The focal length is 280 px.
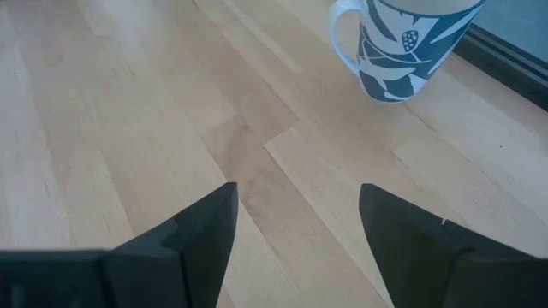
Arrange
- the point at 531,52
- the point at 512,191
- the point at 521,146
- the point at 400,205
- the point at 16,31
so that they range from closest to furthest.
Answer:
the point at 400,205
the point at 512,191
the point at 521,146
the point at 531,52
the point at 16,31

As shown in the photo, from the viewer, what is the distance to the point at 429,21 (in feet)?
0.63

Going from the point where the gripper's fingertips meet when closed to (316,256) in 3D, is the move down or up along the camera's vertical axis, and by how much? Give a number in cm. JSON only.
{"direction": "down", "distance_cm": 6.3}

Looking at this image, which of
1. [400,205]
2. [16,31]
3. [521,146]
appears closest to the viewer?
[400,205]

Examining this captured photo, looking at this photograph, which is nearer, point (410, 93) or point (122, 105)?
point (410, 93)

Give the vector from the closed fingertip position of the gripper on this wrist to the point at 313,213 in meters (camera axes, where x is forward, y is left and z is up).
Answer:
(0.128, -0.023, -0.032)

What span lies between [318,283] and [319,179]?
0.09m

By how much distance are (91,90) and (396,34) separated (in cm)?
33.9

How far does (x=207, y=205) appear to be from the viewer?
0.08 meters

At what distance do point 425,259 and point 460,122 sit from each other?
25.8 cm

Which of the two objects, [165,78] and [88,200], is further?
[165,78]

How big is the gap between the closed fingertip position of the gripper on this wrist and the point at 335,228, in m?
0.13

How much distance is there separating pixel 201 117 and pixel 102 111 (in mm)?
120

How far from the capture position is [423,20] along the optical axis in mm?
193

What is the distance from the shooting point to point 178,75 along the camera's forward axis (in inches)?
13.12

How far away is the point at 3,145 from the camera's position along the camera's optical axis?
0.30 meters

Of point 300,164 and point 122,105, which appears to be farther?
point 122,105

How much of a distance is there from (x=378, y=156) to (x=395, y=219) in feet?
0.63

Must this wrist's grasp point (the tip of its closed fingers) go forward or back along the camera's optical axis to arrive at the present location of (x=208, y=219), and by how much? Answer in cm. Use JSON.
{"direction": "back", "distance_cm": 3.6}

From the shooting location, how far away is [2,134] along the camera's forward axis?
309mm

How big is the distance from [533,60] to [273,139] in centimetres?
27.6

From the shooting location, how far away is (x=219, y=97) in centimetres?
31.1

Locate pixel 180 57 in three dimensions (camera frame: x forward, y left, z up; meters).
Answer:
(0.349, 0.118, 0.121)

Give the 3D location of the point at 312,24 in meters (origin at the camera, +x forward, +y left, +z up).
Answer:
(0.361, -0.051, 0.169)

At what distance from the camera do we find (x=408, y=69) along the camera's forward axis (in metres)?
0.24

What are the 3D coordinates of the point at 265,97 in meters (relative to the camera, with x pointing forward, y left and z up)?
(0.306, 0.010, 0.063)

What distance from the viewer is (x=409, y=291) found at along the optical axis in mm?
74
